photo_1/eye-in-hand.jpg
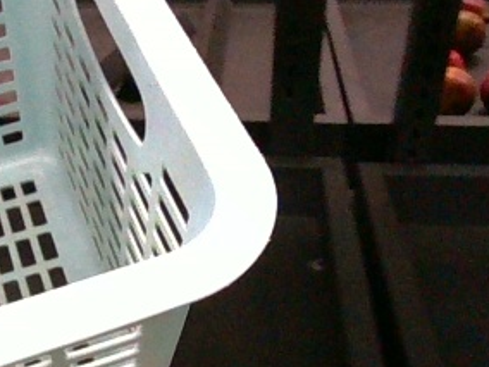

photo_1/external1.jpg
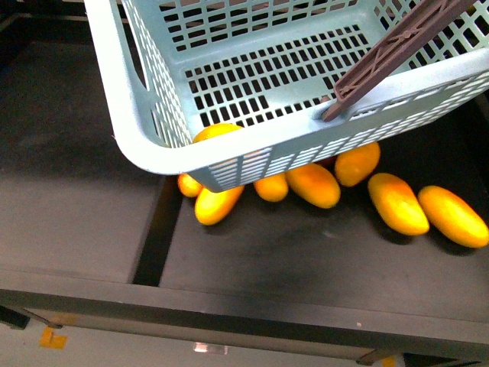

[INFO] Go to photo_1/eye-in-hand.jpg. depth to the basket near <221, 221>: 7.5 inches.
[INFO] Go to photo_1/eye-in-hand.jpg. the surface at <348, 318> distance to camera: 23.3 inches.
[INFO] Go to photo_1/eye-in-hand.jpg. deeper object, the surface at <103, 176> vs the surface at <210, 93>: The surface at <103, 176>.
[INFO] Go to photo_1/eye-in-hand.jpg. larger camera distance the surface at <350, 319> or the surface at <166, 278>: The surface at <350, 319>.
